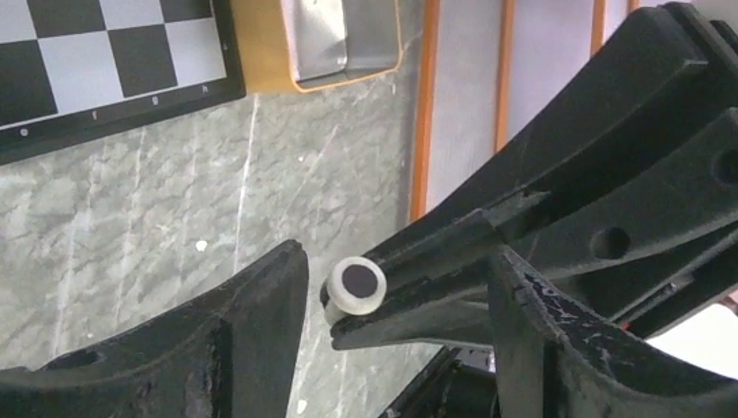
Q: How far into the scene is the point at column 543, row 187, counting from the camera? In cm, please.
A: 16.3 cm
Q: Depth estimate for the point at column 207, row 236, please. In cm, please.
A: 35.8 cm
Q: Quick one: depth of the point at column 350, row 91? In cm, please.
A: 45.7 cm
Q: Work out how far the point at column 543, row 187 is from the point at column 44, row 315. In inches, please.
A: 9.5 in
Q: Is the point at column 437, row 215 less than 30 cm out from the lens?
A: Yes
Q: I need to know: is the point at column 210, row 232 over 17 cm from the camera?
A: Yes
